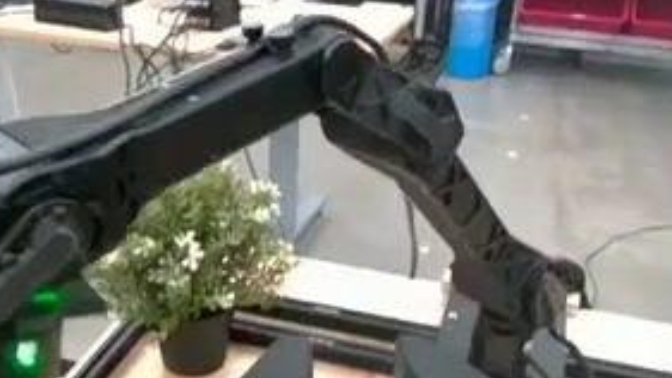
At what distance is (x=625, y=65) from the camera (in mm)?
4837

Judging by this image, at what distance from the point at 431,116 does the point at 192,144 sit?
16.9cm

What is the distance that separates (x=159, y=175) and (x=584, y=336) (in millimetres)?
607

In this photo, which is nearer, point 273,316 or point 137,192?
point 137,192

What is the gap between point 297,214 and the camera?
9.115ft

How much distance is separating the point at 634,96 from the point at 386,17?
7.786ft

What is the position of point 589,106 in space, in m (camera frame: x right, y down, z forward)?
(1.310, -0.423, 4.156)

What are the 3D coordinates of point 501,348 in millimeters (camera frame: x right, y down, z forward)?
(154, 150, 730)

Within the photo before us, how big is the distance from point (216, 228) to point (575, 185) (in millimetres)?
2839

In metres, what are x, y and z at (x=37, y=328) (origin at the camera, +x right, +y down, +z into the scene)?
(-0.134, 0.063, 0.336)

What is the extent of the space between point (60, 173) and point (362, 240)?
7.985ft

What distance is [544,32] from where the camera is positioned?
4759 mm

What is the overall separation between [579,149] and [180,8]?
2.12m

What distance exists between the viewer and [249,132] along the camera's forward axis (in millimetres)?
404

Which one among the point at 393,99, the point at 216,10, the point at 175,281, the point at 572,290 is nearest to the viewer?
the point at 393,99

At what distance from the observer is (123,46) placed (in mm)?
2093

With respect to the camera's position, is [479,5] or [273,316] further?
[479,5]

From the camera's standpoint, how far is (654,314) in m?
2.45

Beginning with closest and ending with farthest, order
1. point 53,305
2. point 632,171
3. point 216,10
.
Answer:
point 53,305
point 216,10
point 632,171

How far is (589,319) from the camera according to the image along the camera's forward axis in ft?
2.86

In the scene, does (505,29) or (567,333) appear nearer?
(567,333)

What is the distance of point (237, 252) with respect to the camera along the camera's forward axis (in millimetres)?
677

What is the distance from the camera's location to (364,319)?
32.61 inches
